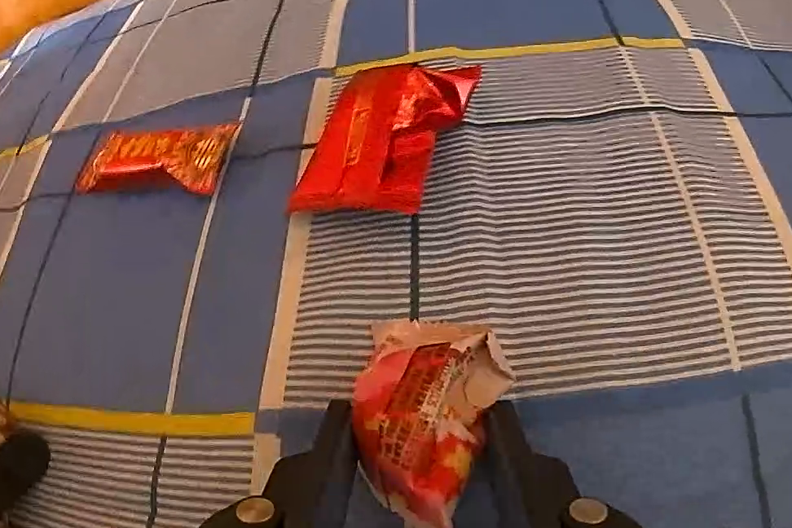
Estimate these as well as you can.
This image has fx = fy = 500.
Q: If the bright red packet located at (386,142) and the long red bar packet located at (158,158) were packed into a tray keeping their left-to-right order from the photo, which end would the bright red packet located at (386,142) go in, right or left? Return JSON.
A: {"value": "right"}
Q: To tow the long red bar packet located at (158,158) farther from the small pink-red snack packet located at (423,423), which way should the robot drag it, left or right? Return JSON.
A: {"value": "left"}
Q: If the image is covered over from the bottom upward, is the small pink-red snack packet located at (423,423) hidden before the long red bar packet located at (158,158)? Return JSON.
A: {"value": "yes"}
